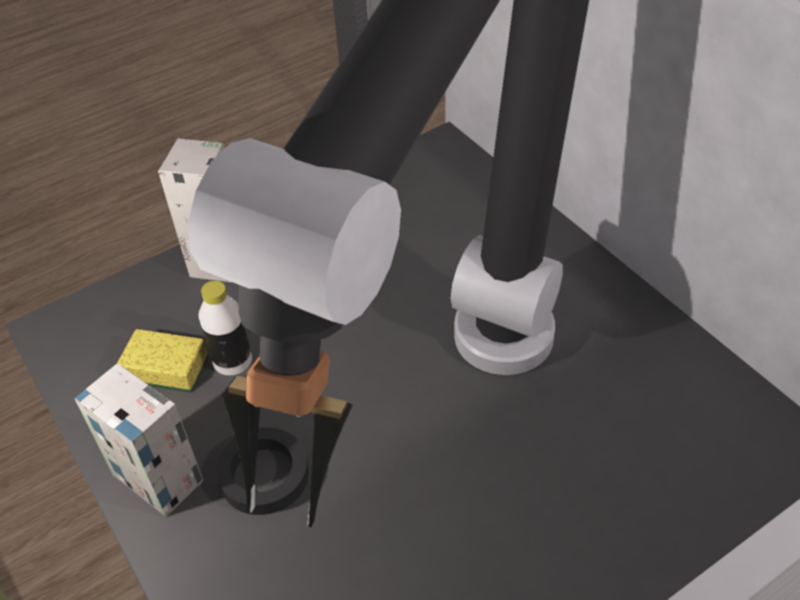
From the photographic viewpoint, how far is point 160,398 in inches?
40.57

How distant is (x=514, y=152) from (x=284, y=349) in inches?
18.50

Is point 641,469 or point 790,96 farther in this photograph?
point 641,469

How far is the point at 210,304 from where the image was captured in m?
1.169

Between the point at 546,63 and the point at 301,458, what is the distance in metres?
0.545

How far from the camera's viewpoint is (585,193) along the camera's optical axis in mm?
1372

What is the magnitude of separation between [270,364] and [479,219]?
804mm

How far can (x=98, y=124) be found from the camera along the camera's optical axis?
10.170ft

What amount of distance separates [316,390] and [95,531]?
5.103 feet

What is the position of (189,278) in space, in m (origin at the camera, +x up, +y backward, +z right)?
(0.032, -1.384, -0.315)

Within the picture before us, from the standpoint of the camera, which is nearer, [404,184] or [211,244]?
[211,244]

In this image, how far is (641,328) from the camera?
1.282 meters

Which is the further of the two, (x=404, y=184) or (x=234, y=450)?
(x=404, y=184)

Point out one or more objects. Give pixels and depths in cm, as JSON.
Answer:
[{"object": "bottle", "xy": [224, 330], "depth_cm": 118.9}]

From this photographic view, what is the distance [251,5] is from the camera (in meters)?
3.585

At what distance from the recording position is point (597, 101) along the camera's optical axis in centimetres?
125.3

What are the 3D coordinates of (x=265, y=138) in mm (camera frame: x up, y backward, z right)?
(526, -3010, -438)

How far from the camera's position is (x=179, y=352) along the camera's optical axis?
1.237 m
